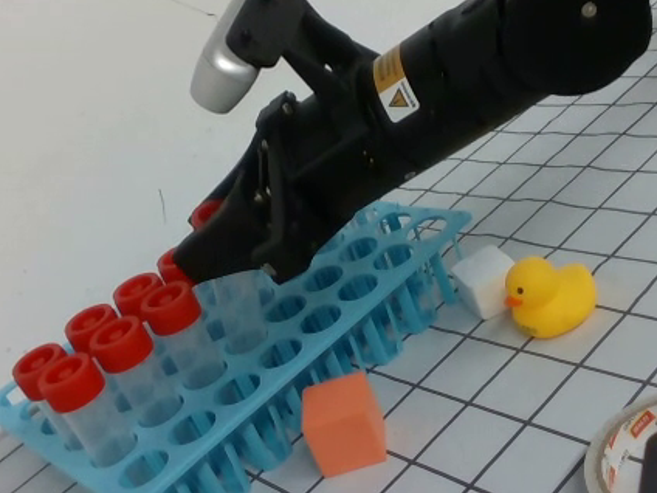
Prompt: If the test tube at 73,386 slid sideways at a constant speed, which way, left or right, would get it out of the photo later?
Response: Right

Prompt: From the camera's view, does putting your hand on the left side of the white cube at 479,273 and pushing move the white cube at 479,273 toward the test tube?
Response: No

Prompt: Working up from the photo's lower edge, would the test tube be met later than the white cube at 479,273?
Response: No

